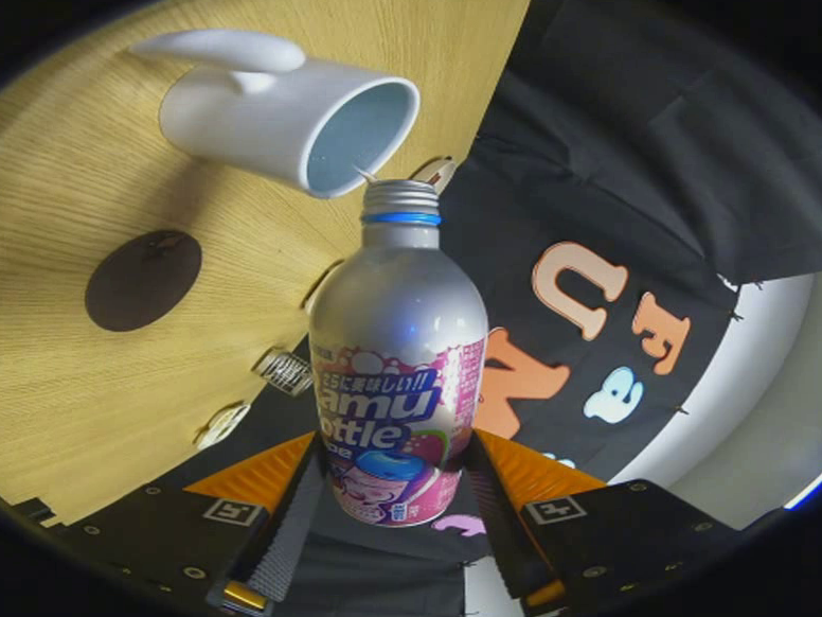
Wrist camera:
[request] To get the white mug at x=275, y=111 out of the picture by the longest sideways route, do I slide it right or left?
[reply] Right.
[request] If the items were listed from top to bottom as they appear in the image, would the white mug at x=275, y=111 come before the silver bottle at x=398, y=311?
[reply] Yes.
